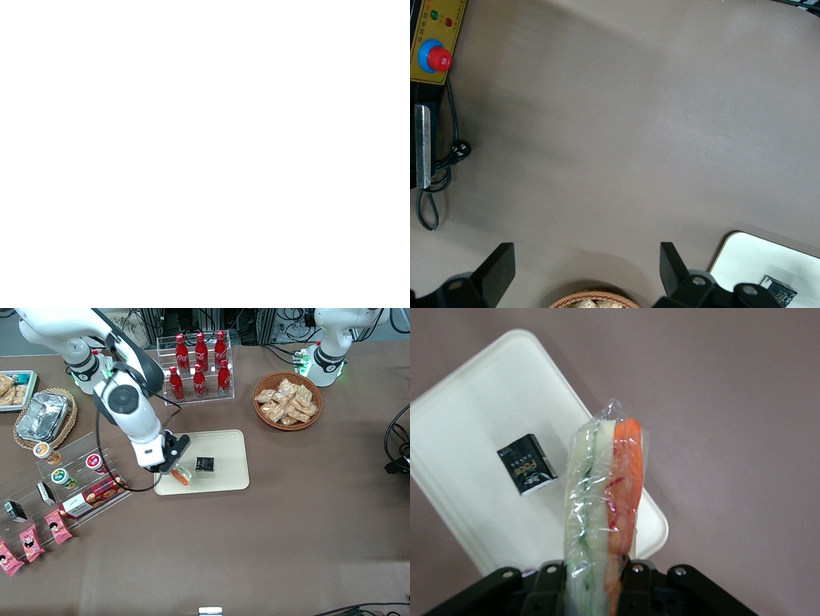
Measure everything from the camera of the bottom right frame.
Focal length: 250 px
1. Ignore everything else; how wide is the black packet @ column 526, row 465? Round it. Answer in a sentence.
A gripper closing on the black packet @ column 526, row 465 needs an opening of about 5 cm.
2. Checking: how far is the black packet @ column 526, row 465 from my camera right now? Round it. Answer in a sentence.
In camera coordinates, the black packet @ column 526, row 465 has a depth of 34 cm.
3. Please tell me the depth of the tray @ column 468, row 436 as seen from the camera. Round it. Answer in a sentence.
In camera coordinates, the tray @ column 468, row 436 has a depth of 37 cm.
